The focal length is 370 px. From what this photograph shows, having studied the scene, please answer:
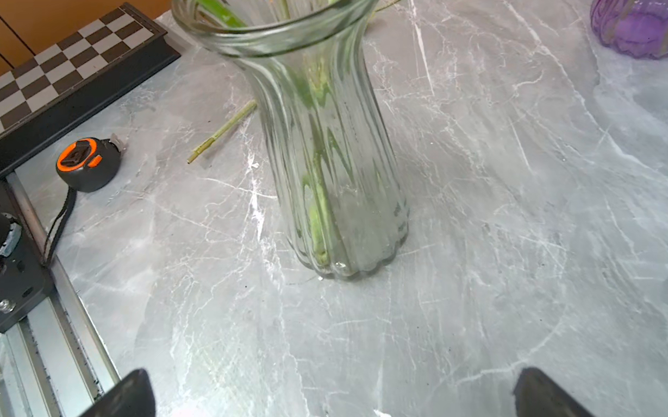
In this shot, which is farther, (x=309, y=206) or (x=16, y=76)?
(x=16, y=76)

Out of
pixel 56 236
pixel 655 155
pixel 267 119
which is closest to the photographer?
pixel 267 119

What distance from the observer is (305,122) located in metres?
0.18

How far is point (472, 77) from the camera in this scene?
0.40m

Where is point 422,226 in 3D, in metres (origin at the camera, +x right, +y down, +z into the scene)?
(0.076, 0.013, 0.318)

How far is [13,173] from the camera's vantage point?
460mm

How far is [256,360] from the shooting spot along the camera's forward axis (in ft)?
0.94

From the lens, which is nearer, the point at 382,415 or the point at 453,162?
the point at 382,415

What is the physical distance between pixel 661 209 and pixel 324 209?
0.27 meters

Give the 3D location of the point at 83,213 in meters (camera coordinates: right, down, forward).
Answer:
(-0.273, 0.003, 0.400)

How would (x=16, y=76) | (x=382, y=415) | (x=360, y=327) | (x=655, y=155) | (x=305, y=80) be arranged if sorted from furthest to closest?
(x=16, y=76), (x=655, y=155), (x=360, y=327), (x=382, y=415), (x=305, y=80)

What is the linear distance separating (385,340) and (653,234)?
0.22m

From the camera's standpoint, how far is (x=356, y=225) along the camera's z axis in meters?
0.25

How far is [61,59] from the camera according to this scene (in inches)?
20.17

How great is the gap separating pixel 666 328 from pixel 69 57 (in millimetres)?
711

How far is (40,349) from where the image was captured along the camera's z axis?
1.078ft

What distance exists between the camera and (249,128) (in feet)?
1.38

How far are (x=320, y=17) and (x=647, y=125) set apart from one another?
1.159 ft

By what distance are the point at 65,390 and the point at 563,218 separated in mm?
421

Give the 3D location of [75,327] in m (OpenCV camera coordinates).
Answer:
(-0.229, 0.097, 0.333)

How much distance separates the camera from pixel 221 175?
15.36 inches

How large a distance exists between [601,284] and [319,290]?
208 mm

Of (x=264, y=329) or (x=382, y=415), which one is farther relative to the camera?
(x=264, y=329)
